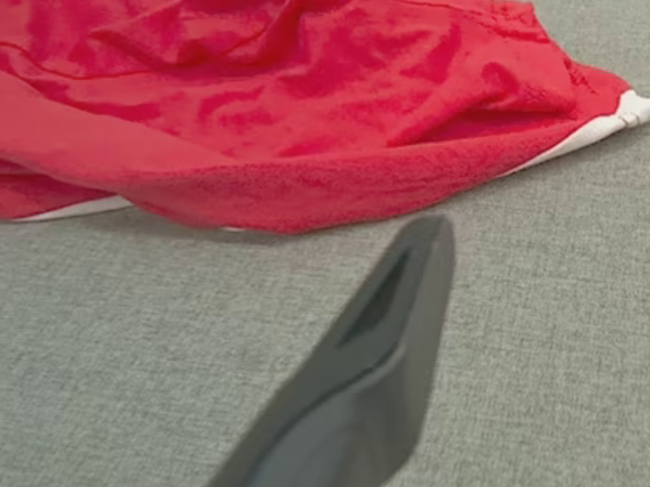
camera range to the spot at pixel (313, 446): 74 millimetres
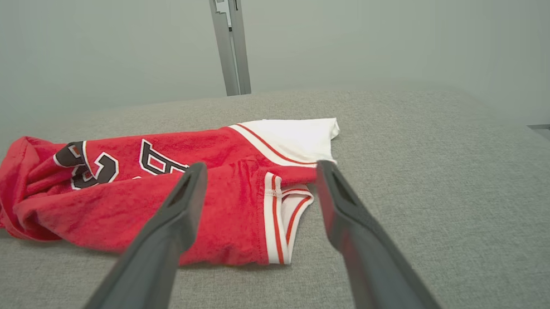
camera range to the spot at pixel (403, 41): 751 millimetres
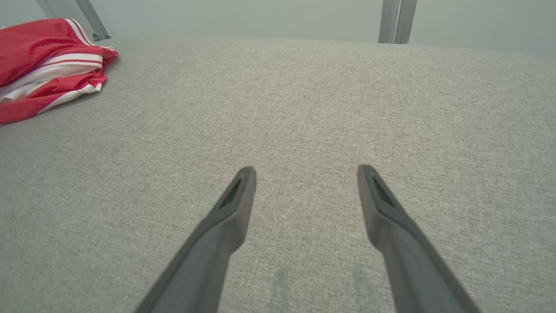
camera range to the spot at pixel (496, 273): 139 millimetres
